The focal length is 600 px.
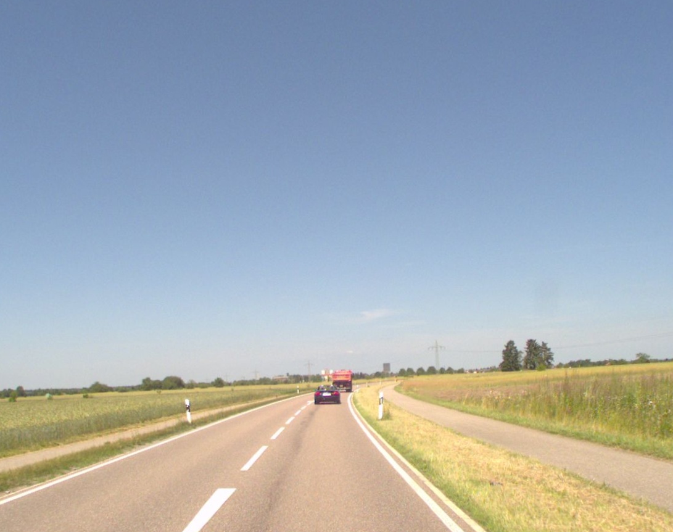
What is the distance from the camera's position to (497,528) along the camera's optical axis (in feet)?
18.8

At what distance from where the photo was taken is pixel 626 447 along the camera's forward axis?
14.1m

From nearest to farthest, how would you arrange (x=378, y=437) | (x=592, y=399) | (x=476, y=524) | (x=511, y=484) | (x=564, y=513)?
(x=476, y=524), (x=564, y=513), (x=511, y=484), (x=378, y=437), (x=592, y=399)

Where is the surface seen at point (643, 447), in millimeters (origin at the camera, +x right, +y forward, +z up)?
(6997, 13532, -4101)

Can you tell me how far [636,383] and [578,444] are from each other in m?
8.03

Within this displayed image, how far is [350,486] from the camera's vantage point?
26.9 ft

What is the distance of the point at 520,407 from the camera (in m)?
25.7

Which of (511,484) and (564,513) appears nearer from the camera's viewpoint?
(564,513)

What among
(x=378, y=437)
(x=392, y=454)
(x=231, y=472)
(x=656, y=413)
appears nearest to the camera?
(x=231, y=472)

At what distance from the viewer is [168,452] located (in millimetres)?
12701

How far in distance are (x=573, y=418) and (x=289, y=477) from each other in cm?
1412

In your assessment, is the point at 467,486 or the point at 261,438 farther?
the point at 261,438

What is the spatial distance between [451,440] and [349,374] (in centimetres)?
6331

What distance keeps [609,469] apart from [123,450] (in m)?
10.5

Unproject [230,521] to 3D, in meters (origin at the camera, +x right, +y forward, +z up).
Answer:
(-1.16, 6.09, -2.72)

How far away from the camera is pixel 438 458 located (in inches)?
426

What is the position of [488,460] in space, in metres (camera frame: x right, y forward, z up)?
(2.81, 10.80, -3.55)

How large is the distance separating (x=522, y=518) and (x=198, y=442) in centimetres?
1087

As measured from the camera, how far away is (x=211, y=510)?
22.0 feet

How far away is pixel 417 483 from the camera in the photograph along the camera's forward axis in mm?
8468

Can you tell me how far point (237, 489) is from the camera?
8.10 m

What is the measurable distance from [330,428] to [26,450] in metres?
10.7

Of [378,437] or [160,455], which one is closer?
[160,455]
